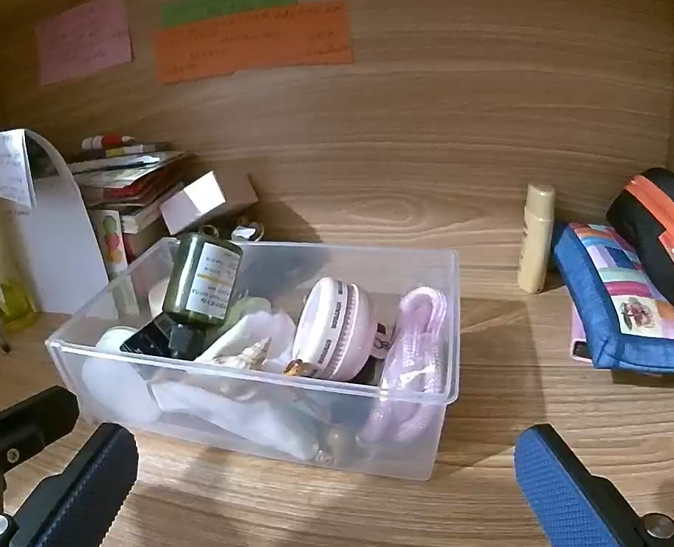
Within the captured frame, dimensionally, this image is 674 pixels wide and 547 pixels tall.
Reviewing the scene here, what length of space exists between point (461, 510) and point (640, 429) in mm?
145

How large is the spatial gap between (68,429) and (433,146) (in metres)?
0.38

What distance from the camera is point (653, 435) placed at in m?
0.24

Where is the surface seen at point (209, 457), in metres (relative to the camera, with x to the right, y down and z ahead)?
(-0.082, 0.118, 0.268)

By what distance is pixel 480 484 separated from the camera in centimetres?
23.5

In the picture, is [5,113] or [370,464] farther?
[5,113]

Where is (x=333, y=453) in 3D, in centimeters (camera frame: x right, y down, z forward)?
(-0.2, 10.2, 24.5)

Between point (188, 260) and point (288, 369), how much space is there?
0.09 metres

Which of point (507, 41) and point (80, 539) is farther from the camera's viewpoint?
point (507, 41)

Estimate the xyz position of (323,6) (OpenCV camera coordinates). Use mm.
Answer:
(-11, -250, 372)

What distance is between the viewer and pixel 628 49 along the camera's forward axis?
0.32 metres

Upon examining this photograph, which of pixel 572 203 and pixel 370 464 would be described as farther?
pixel 572 203

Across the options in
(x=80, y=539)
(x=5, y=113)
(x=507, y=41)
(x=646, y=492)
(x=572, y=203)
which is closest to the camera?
(x=80, y=539)

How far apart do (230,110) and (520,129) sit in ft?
0.94

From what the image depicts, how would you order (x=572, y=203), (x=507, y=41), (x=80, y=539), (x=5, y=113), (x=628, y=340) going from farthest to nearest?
(x=5, y=113)
(x=572, y=203)
(x=507, y=41)
(x=628, y=340)
(x=80, y=539)

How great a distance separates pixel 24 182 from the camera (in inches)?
12.33

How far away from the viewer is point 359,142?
43.1 centimetres

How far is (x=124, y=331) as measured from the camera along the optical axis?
27.6cm

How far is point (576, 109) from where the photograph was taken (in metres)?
0.37

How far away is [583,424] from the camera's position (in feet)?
0.86

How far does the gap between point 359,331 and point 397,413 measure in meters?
0.05

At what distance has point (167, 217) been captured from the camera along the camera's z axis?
0.42m

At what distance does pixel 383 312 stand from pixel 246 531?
212mm
